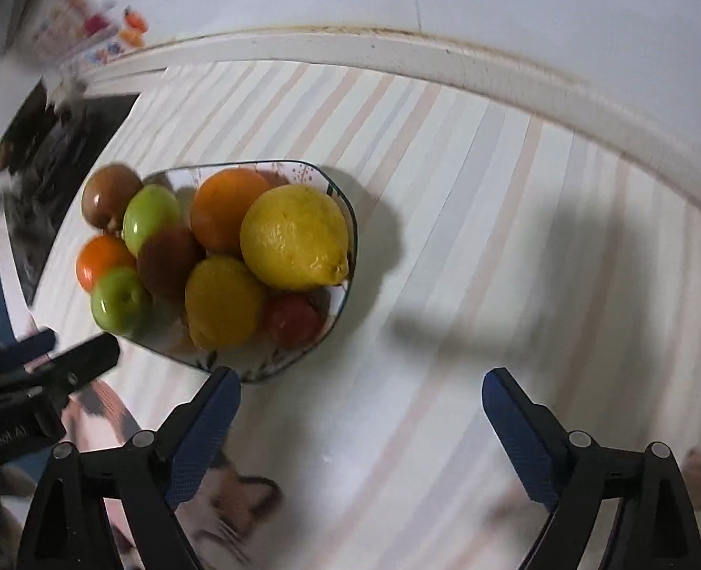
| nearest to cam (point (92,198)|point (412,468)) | Point (412,468) |
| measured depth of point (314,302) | 0.192 metres |
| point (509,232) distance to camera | 0.202 metres |
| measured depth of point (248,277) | 0.182 metres |
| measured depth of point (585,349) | 0.170 metres |
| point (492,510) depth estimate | 0.158 metres |
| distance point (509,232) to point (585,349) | 0.096 metres |
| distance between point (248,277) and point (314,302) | 0.042 metres |
